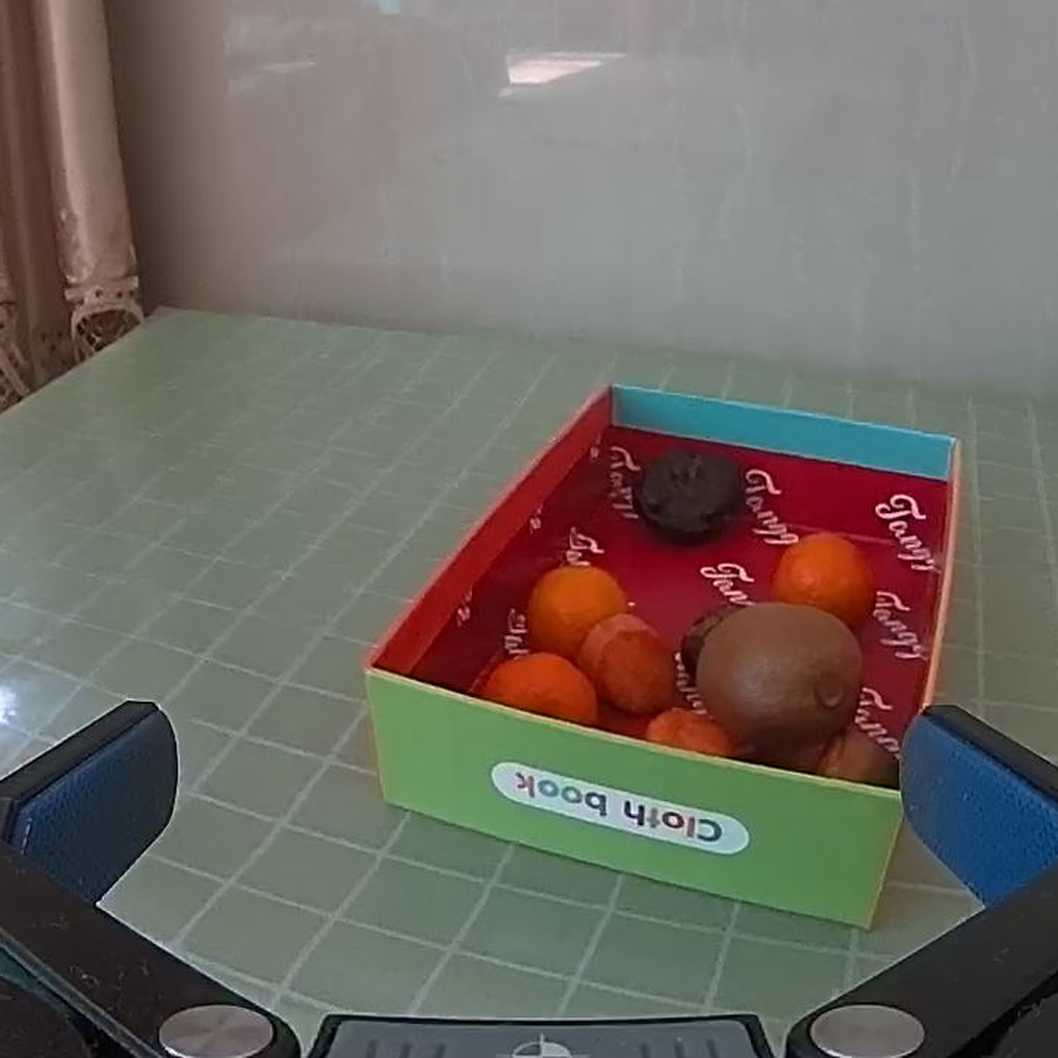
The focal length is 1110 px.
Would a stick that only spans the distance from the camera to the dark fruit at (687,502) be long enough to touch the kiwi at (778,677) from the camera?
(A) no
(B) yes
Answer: B
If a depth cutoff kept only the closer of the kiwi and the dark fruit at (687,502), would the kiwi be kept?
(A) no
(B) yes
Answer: B
